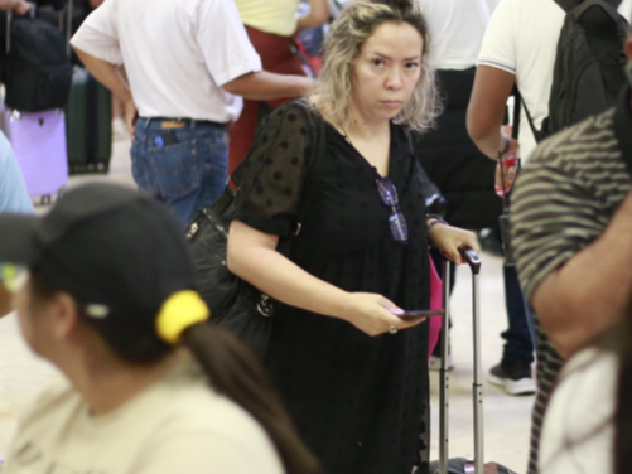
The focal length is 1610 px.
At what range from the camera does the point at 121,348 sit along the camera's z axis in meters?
1.79

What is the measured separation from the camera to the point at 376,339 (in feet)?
11.1

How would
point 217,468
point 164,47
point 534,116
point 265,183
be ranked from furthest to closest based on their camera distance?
1. point 164,47
2. point 534,116
3. point 265,183
4. point 217,468

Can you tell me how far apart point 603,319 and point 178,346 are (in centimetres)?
58

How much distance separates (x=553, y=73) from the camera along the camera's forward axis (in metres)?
4.18

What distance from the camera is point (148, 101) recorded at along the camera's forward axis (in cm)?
589

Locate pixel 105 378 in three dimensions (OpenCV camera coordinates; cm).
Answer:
(-23, 16, 181)

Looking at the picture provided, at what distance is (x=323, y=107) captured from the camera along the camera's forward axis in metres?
3.39

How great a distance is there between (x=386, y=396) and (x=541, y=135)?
1.46m

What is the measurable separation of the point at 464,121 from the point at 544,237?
3.66m

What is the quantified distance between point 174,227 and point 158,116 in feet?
13.3

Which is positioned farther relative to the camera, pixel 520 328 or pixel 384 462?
pixel 520 328

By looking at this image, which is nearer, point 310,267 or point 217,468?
point 217,468

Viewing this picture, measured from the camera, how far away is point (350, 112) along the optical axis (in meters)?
3.40

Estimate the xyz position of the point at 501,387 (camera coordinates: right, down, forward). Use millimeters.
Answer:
(710, 577, 6158)

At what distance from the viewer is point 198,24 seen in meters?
5.72

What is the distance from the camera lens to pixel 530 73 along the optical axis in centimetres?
471

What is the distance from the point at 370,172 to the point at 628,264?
55.6 inches

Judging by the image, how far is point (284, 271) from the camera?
3.23 m

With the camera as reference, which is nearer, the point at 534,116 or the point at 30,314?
the point at 30,314

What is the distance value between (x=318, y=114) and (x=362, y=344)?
0.49 metres

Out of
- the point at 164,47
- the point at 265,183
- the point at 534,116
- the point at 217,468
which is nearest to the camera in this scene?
the point at 217,468

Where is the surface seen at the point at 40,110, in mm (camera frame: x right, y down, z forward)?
(-1418, -656, 8417)
